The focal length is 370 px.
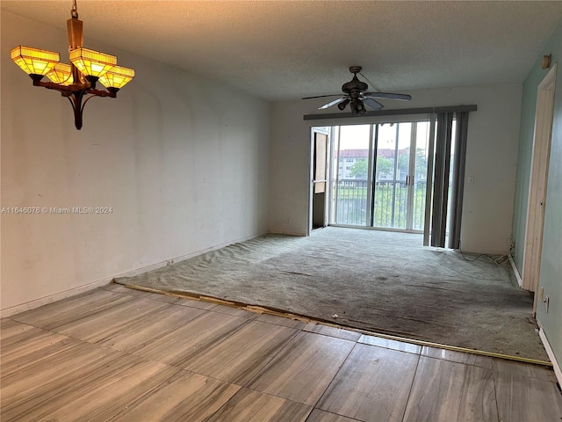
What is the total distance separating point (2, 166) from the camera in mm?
2865

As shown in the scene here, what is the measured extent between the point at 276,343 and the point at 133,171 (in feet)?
8.17

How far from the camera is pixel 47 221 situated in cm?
321

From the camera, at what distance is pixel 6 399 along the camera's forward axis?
1.94m

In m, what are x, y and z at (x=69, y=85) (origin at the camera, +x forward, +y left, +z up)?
(2.07, 1.18, 0.70)

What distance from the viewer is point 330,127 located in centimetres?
743

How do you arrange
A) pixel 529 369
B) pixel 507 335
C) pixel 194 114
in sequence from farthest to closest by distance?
pixel 194 114, pixel 507 335, pixel 529 369

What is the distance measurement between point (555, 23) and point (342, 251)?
135 inches

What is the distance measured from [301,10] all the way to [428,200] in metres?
3.69

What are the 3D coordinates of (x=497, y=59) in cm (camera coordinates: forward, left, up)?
(390, -228, 160)

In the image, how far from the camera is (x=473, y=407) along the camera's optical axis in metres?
1.89

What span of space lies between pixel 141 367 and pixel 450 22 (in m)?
3.36

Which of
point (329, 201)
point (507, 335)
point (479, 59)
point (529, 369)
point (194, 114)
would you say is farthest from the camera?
point (329, 201)

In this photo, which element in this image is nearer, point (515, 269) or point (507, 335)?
point (507, 335)

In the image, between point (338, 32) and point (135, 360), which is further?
point (338, 32)

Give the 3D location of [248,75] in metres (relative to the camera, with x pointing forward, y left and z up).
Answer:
(4.68, 0.41, 1.72)

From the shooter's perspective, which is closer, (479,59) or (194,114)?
(479,59)

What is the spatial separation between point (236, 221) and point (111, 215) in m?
2.31

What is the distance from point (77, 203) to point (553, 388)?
3831mm

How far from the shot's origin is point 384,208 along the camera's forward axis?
7.30 metres

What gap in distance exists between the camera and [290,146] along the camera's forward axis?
6496mm

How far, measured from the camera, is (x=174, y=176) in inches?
178

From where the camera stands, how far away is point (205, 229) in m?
5.15
